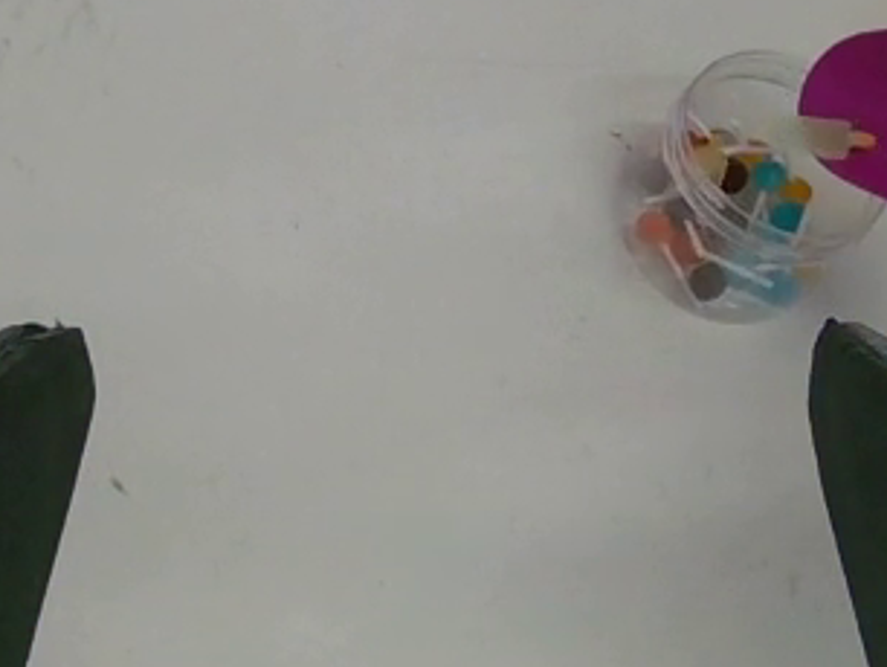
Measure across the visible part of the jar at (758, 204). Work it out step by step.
True size ~ 7.9 cm
Opposite edges: (671, 117), (823, 269)
Size in pixels = sqrt((823 - 671)**2 + (269 - 117)**2) = 215 px
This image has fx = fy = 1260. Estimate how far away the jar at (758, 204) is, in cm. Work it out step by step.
Depth = focal length * true size / size in pixels = 1260 * 7.9 / 215 = 46.3 cm
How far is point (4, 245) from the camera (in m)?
0.439
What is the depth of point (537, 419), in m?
0.442
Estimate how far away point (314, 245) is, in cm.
46.1
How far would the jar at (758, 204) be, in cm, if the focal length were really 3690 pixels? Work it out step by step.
Depth = focal length * true size / size in pixels = 3690 * 7.9 / 215 = 135.6 cm
